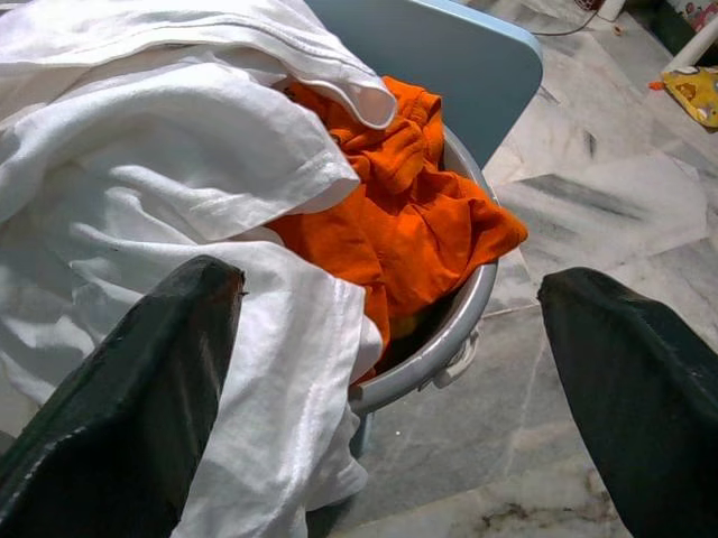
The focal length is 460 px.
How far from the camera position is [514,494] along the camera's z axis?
770 millimetres

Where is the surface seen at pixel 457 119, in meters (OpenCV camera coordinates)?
(0.099, -0.145, 0.448)

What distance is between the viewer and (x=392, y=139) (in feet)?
1.067

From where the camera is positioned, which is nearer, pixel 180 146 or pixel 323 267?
pixel 180 146

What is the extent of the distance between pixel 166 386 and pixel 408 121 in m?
0.305

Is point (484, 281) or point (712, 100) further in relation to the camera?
point (712, 100)

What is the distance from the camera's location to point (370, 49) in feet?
1.369

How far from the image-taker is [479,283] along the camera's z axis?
0.984 ft

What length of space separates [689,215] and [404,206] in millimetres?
1167

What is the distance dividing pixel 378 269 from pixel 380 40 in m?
0.237

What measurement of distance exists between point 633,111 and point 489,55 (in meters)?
1.238

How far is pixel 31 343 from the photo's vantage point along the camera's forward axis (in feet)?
0.631

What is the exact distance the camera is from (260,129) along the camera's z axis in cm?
21.0

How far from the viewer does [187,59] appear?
0.223 meters

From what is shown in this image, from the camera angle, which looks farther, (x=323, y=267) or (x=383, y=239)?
(x=383, y=239)

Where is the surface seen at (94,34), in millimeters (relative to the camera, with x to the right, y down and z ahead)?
(-123, -109, 212)

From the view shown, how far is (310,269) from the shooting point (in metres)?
0.222
